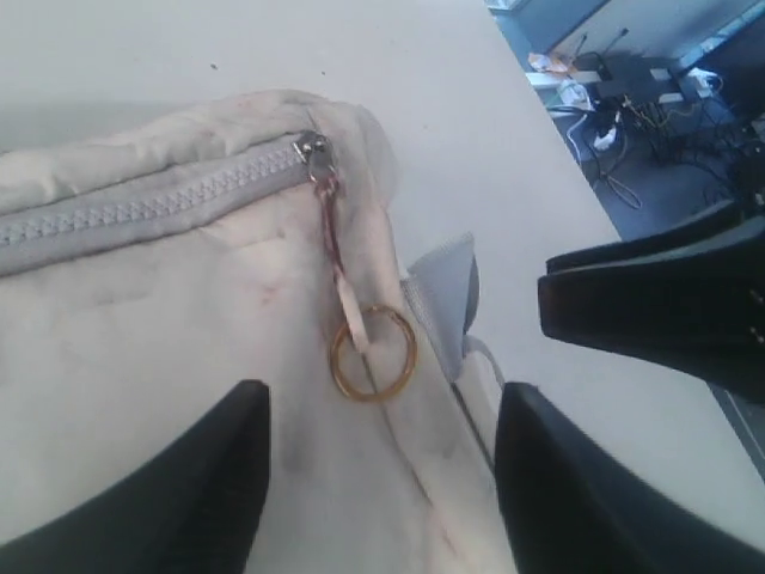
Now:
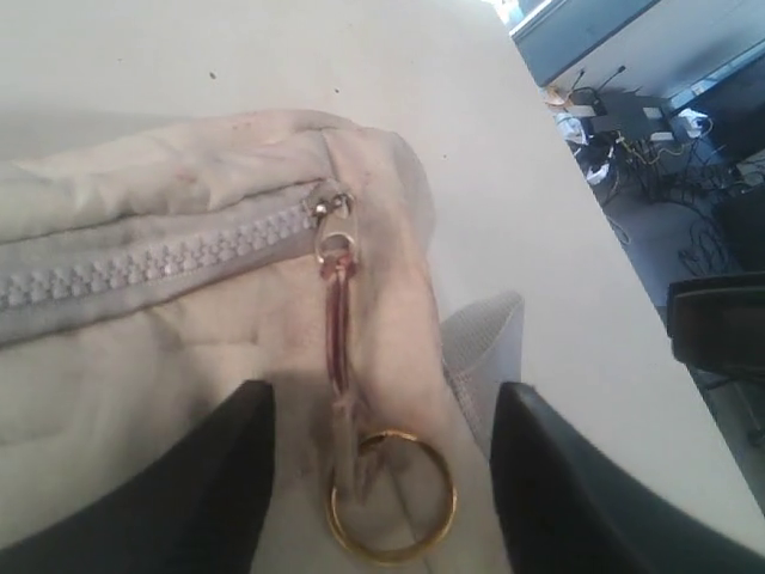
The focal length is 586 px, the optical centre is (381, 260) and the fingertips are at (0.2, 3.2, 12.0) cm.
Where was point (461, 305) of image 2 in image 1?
[431, 249]
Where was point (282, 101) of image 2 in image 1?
[275, 84]
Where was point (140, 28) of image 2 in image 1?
[148, 29]
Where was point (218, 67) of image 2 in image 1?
[217, 59]
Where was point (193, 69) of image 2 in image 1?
[194, 63]
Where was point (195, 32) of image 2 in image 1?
[195, 30]
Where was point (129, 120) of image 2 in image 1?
[140, 108]
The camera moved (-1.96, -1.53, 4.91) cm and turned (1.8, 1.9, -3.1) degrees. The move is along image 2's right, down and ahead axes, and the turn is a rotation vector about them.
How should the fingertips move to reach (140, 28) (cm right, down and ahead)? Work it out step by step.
Match in image 1: (148, 29)
Lens distortion: small
Corrected for the turn = (148, 29) rotated by (-1.8, -1.9, 3.1) degrees = (141, 34)
Disparity in y = 34 − 28 = 6 px, too small to triangulate
Depth by eye ≈ 28.7 cm
Right of the camera ≈ -11.6 cm
Down from the camera ≈ -11.2 cm
Offset = (right, down, depth) − fingertips = (-11.6, -11.2, 28.7) − (0.2, 3.2, 12.0) = (-11.8, -14.4, 16.7) cm
Between the fingers? no
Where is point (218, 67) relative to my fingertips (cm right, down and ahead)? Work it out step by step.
Match in image 1: (217, 59)
Lens distortion: small
Corrected for the turn = (217, 59) rotated by (-1.8, -1.9, 3.1) degrees = (208, 69)
Disparity in x = 208 − 218 = -10 px
Pixels from centre = 208 − 381 = -173 px
Depth = (focal length × move right − pixels from centre × move ahead) / disparity = (586 × (-1.96) − (-173) × 4.91) / (-10) = (-1148.56 − (-849.43)) / (-10) = -299.13 / (-10) = 29.9 cm
Right of the camera = (x − centre x) × depth / focal length = (218 − 381) × 29.9 / 586 = -8.3 cm
Down from the camera = (y − centre y) × depth / focal length = (67 − 260) × 29.9 / 586 = -9.8 cm
Offset = (right, down, depth) − fingertips = (-8.3, -9.8, 29.9) − (0.2, 3.2, 12.0) = (-8.5, -13.0, 17.9) cm
Between the fingers? no
